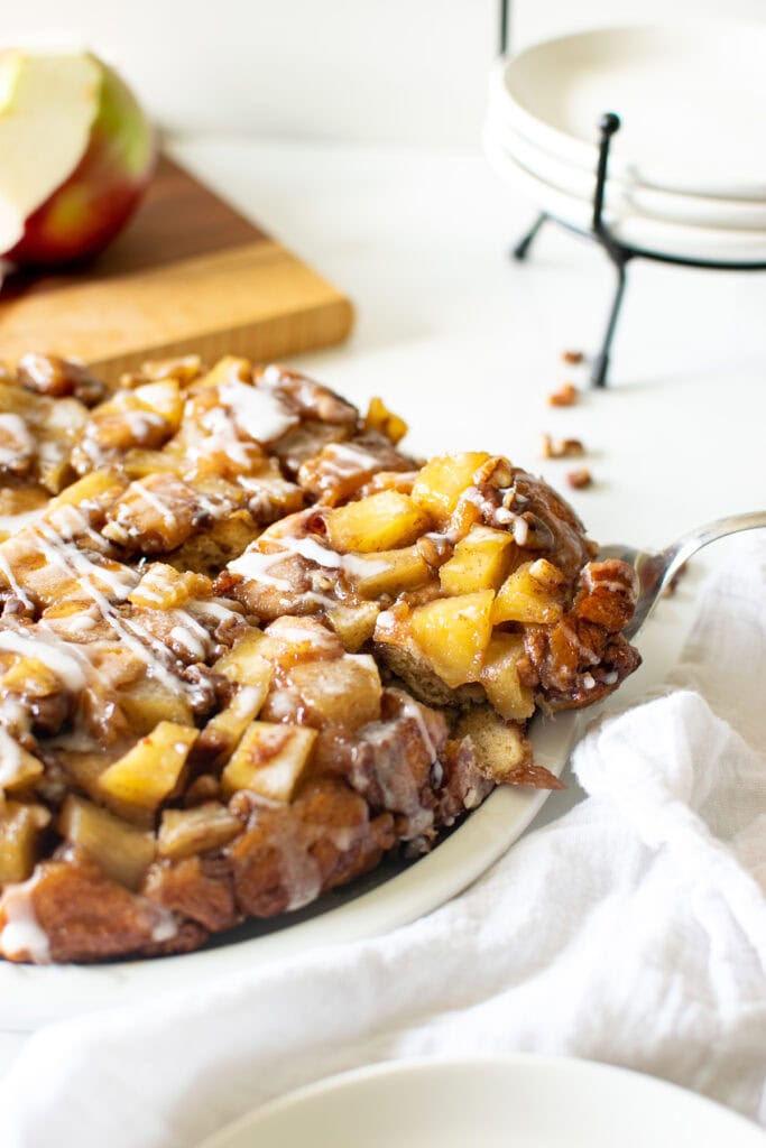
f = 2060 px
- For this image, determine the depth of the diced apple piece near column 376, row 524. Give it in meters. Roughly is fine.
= 0.47
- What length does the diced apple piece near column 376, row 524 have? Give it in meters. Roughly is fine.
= 0.02
